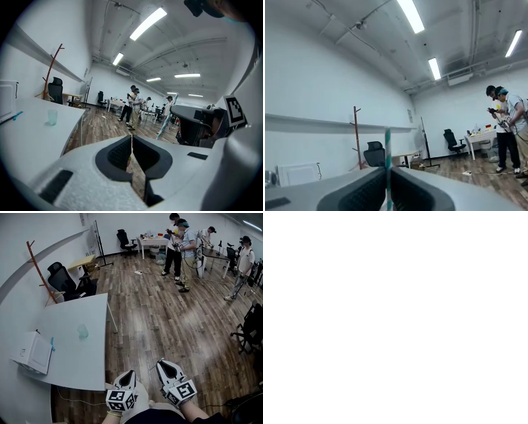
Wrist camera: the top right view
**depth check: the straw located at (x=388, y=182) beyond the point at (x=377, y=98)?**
no

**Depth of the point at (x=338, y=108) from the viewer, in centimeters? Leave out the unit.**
153.1

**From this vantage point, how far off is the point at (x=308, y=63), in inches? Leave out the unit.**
49.1

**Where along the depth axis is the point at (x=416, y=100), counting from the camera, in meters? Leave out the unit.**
5.171

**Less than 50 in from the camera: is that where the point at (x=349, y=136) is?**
no

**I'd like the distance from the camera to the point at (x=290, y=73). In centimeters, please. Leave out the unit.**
97.3

